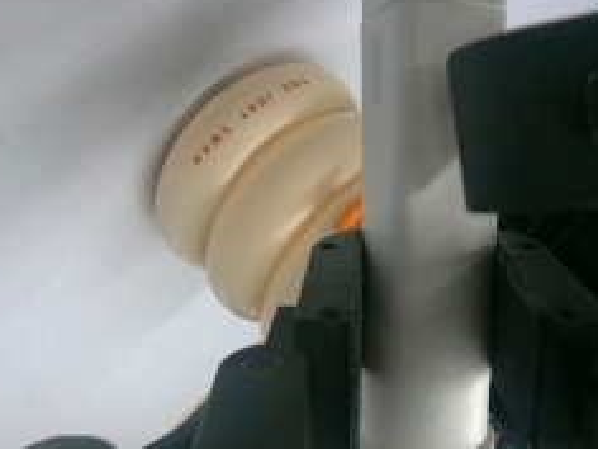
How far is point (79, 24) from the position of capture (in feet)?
0.527

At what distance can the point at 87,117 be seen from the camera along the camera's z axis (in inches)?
7.26

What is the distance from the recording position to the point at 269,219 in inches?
7.50

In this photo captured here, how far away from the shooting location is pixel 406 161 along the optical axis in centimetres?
8.0

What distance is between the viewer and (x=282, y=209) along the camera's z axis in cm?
18.9

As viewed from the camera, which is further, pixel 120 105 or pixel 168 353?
pixel 168 353

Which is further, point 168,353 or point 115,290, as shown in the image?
point 168,353

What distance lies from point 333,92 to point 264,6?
0.040m

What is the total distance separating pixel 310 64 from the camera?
0.228 metres

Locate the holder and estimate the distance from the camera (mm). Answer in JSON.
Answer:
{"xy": [257, 196], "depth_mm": 193}

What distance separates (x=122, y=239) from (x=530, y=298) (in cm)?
20.0

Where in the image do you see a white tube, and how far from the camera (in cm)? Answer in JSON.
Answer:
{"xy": [429, 257], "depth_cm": 8.1}

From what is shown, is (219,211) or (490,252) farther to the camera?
(219,211)

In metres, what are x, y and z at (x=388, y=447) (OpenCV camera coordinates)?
(0.015, 0.037, 0.090)

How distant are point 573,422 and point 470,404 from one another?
0.024 m

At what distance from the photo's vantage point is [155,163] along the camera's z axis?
22.2 cm

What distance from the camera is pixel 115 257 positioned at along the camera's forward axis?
246mm

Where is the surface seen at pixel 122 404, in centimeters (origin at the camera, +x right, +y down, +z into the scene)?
(-10.8, 11.3, 35.7)

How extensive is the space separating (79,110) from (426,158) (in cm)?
13.5
